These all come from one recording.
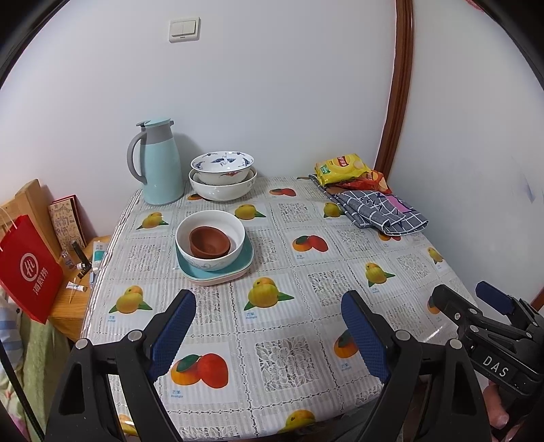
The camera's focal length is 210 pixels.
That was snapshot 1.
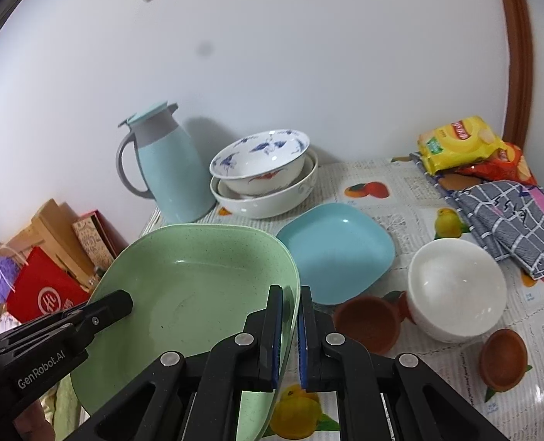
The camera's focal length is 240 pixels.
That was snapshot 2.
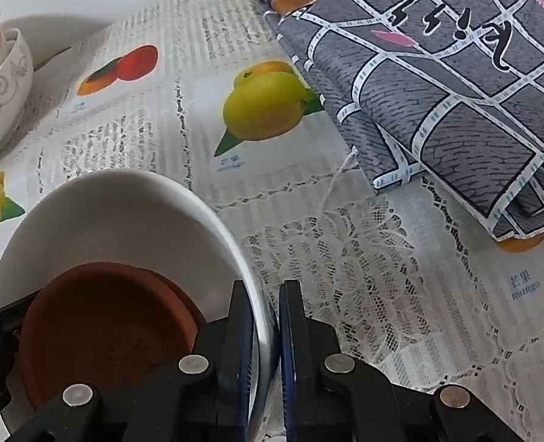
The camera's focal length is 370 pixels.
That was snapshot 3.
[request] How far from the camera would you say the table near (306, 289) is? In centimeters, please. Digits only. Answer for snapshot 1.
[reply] 37
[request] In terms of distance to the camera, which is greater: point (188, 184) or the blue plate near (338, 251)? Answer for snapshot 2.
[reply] point (188, 184)
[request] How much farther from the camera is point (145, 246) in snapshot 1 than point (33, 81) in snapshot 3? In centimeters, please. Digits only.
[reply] 6
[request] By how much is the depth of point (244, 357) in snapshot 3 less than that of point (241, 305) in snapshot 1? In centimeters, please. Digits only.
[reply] 25
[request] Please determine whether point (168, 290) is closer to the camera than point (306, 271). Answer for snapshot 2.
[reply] yes
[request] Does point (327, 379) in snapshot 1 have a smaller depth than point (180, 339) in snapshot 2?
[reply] no
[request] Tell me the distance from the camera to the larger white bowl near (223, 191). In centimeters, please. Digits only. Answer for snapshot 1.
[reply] 51
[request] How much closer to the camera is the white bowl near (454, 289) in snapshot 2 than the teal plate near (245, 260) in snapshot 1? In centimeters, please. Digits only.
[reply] 16
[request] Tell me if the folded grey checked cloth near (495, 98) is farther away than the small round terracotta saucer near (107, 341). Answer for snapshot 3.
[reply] yes
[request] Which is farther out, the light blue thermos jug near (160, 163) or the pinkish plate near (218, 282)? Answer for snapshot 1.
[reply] light blue thermos jug
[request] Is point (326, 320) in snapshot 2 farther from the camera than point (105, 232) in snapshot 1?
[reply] no
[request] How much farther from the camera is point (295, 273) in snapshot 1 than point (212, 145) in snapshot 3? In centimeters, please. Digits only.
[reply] 17
